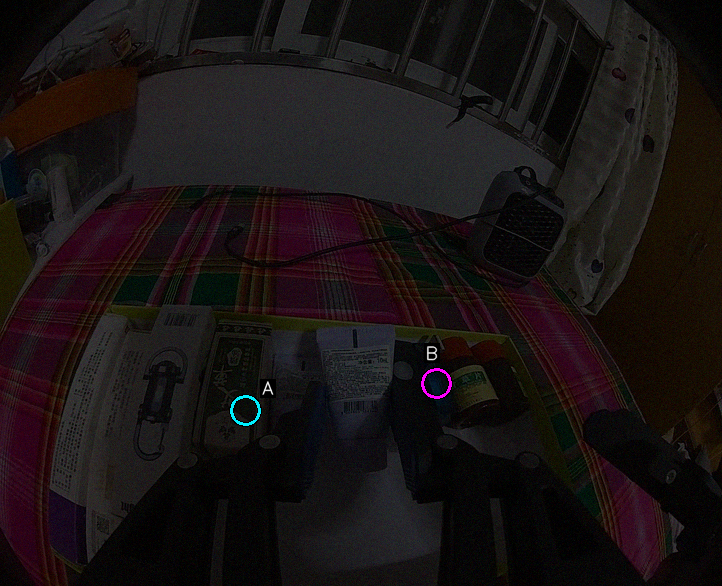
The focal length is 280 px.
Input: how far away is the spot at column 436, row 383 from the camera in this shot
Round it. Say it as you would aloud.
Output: sixteen centimetres
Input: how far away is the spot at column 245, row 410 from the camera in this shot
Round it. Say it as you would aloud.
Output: eleven centimetres
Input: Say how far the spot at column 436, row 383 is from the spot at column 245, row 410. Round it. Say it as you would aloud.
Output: eleven centimetres
